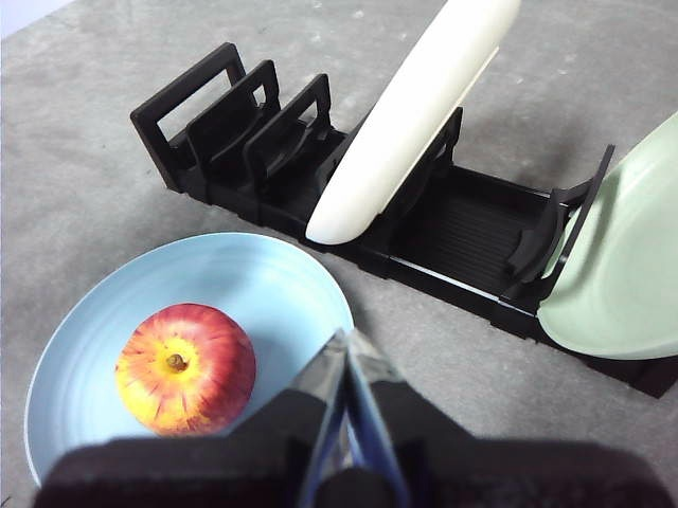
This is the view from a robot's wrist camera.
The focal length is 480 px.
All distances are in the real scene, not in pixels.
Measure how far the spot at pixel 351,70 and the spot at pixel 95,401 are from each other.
~15.6 inches

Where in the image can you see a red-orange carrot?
red-orange carrot not visible

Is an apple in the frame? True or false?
true

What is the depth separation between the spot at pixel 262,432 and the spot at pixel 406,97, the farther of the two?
~5.0 inches

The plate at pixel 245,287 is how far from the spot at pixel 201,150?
~4.6 inches

